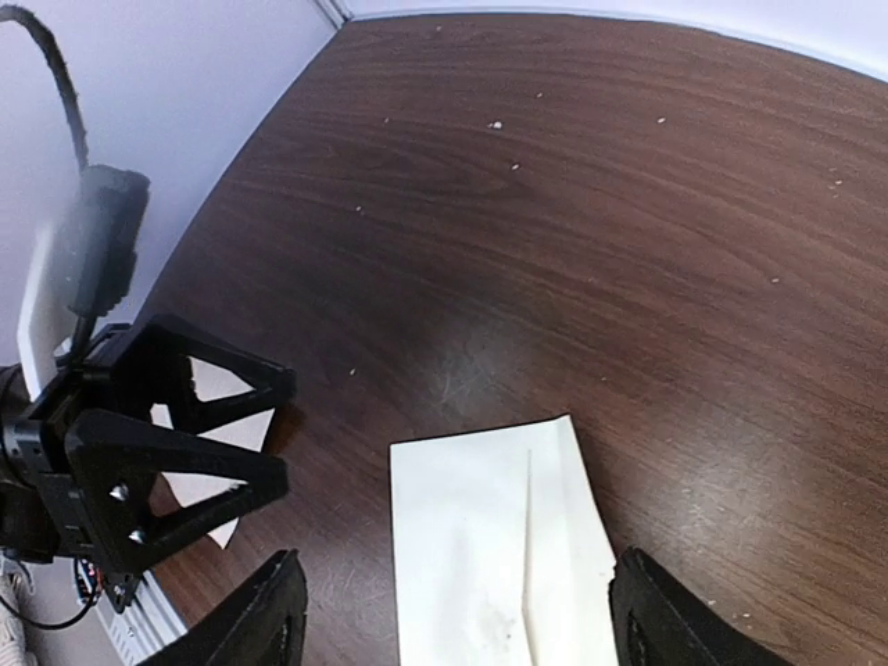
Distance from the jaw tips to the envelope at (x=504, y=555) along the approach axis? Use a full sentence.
Counting only the direction the gripper points, the envelope at (x=504, y=555) is ahead of the jaw tips by 11.4 cm.
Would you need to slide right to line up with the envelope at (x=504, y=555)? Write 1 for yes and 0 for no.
1
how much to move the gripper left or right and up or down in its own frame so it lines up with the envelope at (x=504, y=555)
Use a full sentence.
To line the gripper up with the envelope at (x=504, y=555) in its own frame, it should move 2.9 cm to the right and 13.1 cm down.
